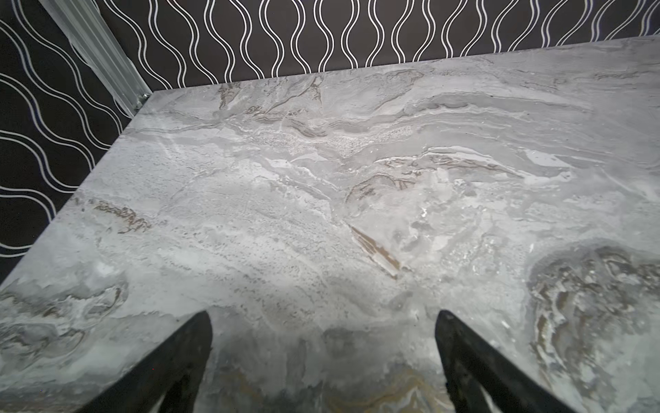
Between the point at 212,29 and the point at 139,254, the one that comes first in depth is the point at 139,254.
The 3D distance between the point at 140,84 and the point at 580,190 comes to 602 millimetres.
Of the point at 354,311 and the point at 140,84, the one sitting further away is the point at 140,84.
